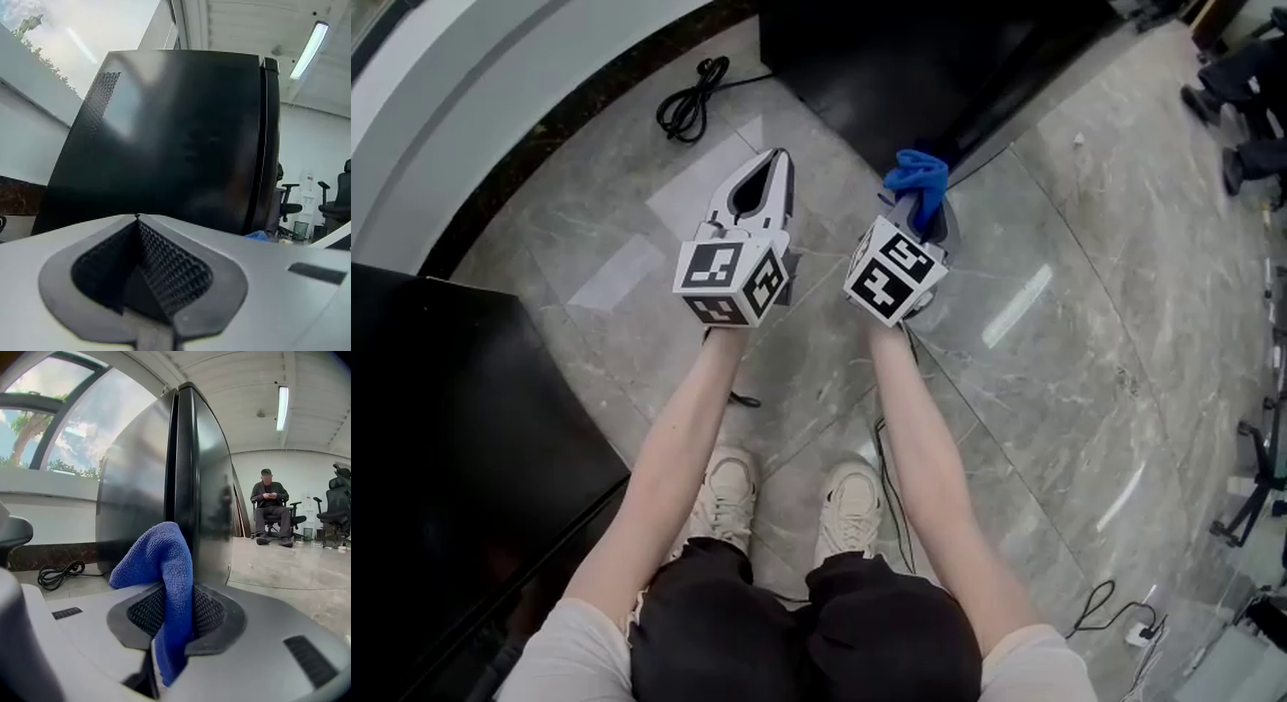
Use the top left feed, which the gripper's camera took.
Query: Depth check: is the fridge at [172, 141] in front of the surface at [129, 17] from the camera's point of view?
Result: yep
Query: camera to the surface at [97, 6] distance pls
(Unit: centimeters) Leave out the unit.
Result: 64.6
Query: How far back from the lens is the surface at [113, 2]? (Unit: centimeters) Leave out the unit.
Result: 73.6
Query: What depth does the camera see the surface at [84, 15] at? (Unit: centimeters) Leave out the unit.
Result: 60.4
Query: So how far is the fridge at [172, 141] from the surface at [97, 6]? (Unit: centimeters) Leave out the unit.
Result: 114.1
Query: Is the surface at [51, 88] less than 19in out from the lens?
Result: yep
